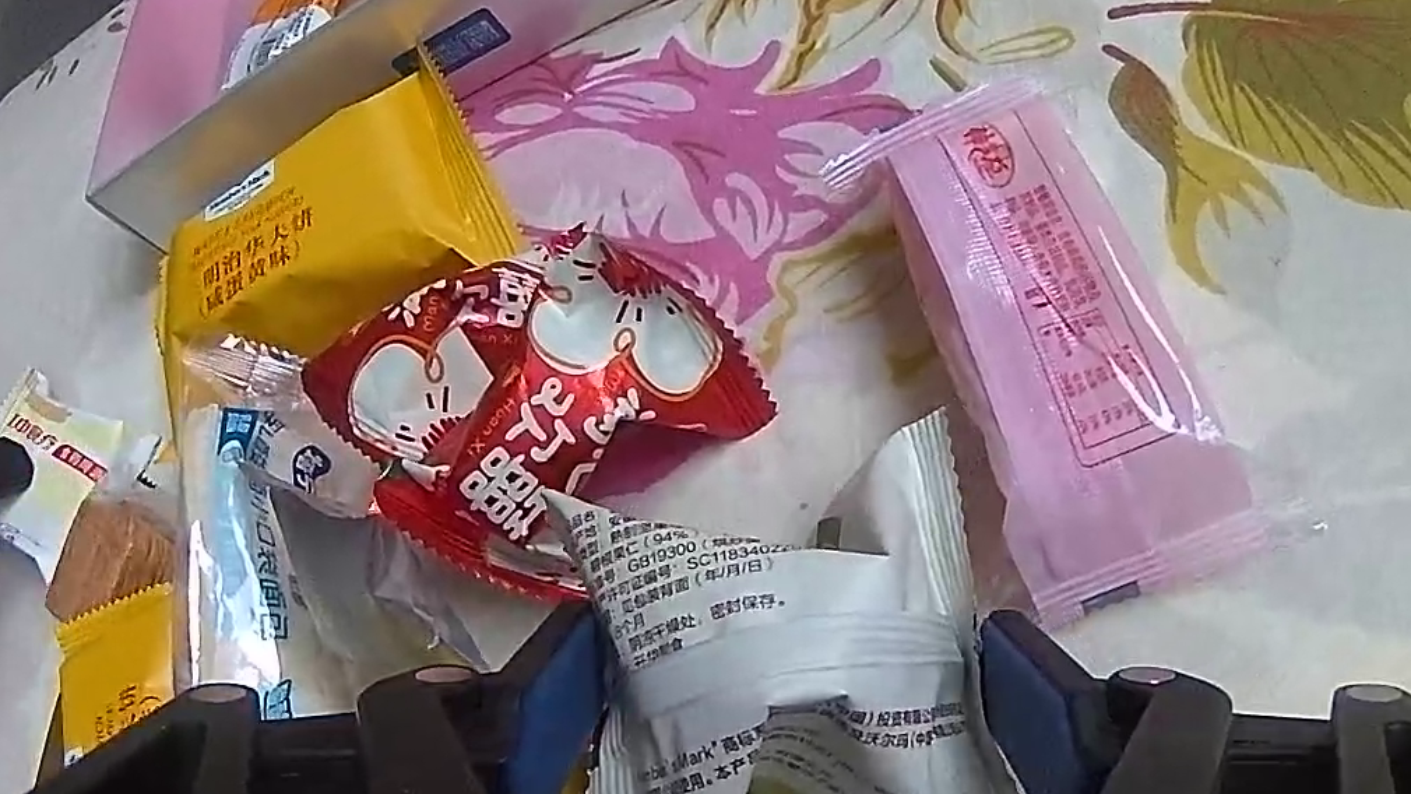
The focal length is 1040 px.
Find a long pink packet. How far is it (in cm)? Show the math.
Pixel: (1061, 373)
Edge pixels: (961, 392), (1158, 296)
Size in the image = sqrt((1158 - 961)^2 + (392 - 296)^2) = 219 px
True size: about 3.6 cm
Depth = focal length * true size / size in the image = 1040 * 3.6 / 219 = 17.1 cm
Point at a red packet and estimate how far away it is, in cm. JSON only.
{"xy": [530, 415], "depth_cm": 17.8}
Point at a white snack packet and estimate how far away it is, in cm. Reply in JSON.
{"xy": [795, 681], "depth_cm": 11.7}
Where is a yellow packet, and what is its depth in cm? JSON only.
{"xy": [320, 220], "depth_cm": 22.4}
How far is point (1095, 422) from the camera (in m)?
0.157
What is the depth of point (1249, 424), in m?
0.171
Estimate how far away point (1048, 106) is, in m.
0.188
